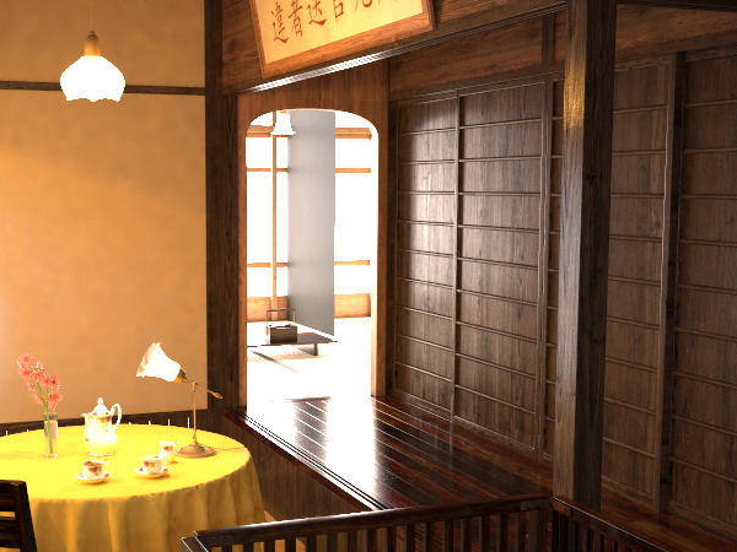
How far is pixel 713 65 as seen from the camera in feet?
15.1

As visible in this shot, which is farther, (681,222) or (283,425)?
(283,425)

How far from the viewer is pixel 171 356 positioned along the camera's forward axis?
22.5 feet

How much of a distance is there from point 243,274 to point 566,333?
3842 mm

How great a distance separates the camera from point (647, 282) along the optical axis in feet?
16.1

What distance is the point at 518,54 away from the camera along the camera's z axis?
5841mm

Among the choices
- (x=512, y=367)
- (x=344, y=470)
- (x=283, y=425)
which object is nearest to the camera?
(x=344, y=470)

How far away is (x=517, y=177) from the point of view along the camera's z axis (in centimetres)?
592

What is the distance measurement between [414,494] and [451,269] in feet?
6.45

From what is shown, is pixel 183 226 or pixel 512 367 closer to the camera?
pixel 512 367

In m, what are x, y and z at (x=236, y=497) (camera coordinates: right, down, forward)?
(-0.55, 0.93, 4.50)

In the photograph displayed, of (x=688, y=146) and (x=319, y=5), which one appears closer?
(x=688, y=146)

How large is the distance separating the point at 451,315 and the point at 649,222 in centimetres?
200

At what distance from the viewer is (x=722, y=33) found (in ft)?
14.6

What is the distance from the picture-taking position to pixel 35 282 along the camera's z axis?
6470 millimetres

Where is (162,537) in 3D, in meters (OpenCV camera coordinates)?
(-0.79, 1.01, 4.12)

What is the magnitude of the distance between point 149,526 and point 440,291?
3.14 meters

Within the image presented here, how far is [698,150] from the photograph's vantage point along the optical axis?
15.3 feet

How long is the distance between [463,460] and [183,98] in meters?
2.84

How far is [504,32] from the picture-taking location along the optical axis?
5.97 meters

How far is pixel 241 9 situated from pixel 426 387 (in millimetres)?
2632

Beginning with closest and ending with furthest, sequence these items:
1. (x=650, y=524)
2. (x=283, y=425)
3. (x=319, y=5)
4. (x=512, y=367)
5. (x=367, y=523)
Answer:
1. (x=367, y=523)
2. (x=650, y=524)
3. (x=319, y=5)
4. (x=512, y=367)
5. (x=283, y=425)

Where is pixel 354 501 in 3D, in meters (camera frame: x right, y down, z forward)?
(-0.07, 1.05, 5.04)
